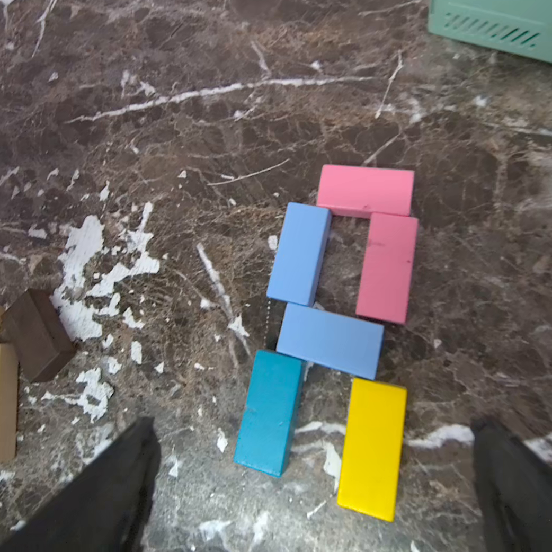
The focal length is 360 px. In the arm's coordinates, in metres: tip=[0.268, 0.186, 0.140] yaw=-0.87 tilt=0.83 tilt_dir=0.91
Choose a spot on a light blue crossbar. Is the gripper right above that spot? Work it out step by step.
Light blue crossbar: at (328, 340)
Where the gripper would land: (360, 404)
Error right in the image ~ -0.018 m
Error up in the image ~ 0.033 m
Image right, in the arm's axes = (cos(yaw), sin(yaw)) = (cos(-0.87), sin(-0.87)) = (0.645, -0.764)
Image up, in the arm's axes = (-sin(yaw), cos(yaw)) = (0.764, 0.645)
Move = error right * image right + error up * image up = -0.018 * (0.645, -0.764) + 0.033 * (0.764, 0.645) = (0.014, 0.035) m
Goal = tip + move = (0.268, 0.186) + (0.014, 0.035) = (0.282, 0.221) m
Distance to move = sqrt(0.014**2 + 0.035**2) = 0.038 m
Lined up (within 0.02 m)? 0.038 >= 0.02, so no
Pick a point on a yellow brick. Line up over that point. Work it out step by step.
Yellow brick: at (373, 449)
Where the gripper would land: (360, 404)
Error right in the image ~ 0.006 m
Error up in the image ~ -0.021 m
Image right, in the arm's axes = (cos(yaw), sin(yaw)) = (cos(-0.87), sin(-0.87)) = (0.645, -0.764)
Image up, in the arm's axes = (-sin(yaw), cos(yaw)) = (0.764, 0.645)
Move = error right * image right + error up * image up = 0.006 * (0.645, -0.764) + (-0.021) * (0.764, 0.645) = (-0.012, -0.018) m
Goal = tip + move = (0.268, 0.186) + (-0.012, -0.018) = (0.256, 0.168) m
Distance to move = sqrt((-0.012)**2 + (-0.018)**2) = 0.022 m
Lined up before the move (within 0.02 m)? 0.022 >= 0.02, so no
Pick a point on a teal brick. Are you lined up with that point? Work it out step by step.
Teal brick: at (269, 412)
Where the gripper would land: (360, 404)
Error right in the image ~ -0.054 m
Error up in the image ~ -0.005 m
Image right, in the arm's axes = (cos(yaw), sin(yaw)) = (cos(-0.87), sin(-0.87)) = (0.645, -0.764)
Image up, in the arm's axes = (-sin(yaw), cos(yaw)) = (0.764, 0.645)
Move = error right * image right + error up * image up = -0.054 * (0.645, -0.764) + (-0.005) * (0.764, 0.645) = (-0.039, 0.038) m
Goal = tip + move = (0.268, 0.186) + (-0.039, 0.038) = (0.229, 0.224) m
Distance to move = sqrt((-0.039)**2 + 0.038**2) = 0.054 m
Lined up (within 0.02 m)? 0.054 >= 0.02, so no
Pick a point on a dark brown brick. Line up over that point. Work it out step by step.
Dark brown brick: at (39, 335)
Where the gripper would land: (360, 404)
Error right in the image ~ -0.228 m
Error up in the image ~ 0.037 m
Image right, in the arm's axes = (cos(yaw), sin(yaw)) = (cos(-0.87), sin(-0.87)) = (0.645, -0.764)
Image up, in the arm's axes = (-sin(yaw), cos(yaw)) = (0.764, 0.645)
Move = error right * image right + error up * image up = -0.228 * (0.645, -0.764) + 0.037 * (0.764, 0.645) = (-0.119, 0.198) m
Goal = tip + move = (0.268, 0.186) + (-0.119, 0.198) = (0.149, 0.384) m
Distance to move = sqrt((-0.119)**2 + 0.198**2) = 0.231 m
Lined up before the move (within 0.02 m)? 0.231 >= 0.02, so no
